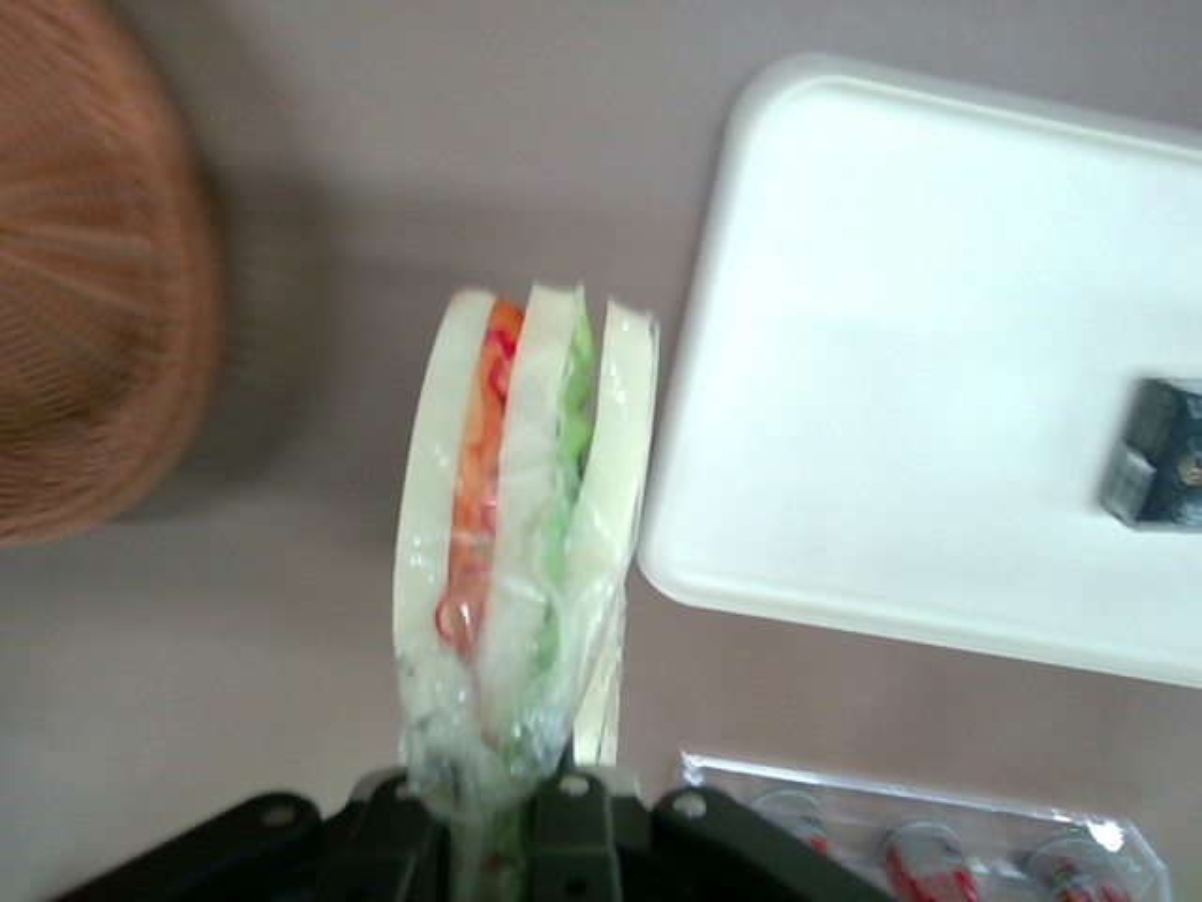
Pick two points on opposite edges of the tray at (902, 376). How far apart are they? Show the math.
Real span ≈ 28.1 cm
Edge pixels: (916, 640), (1004, 97)
Span in the image = √((1004 - 916)² + (640 - 97)²) = 550 px
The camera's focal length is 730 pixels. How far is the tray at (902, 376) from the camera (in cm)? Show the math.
Distance = focal length · real span / span in the image = 730 · 28.1 / 550 = 37.3 cm
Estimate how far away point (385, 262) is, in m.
0.345
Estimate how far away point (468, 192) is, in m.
0.332
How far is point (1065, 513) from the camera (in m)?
0.386
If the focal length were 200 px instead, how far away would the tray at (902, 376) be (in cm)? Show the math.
Distance = focal length · real span / span in the image = 200 · 28.1 / 550 = 10.2 cm
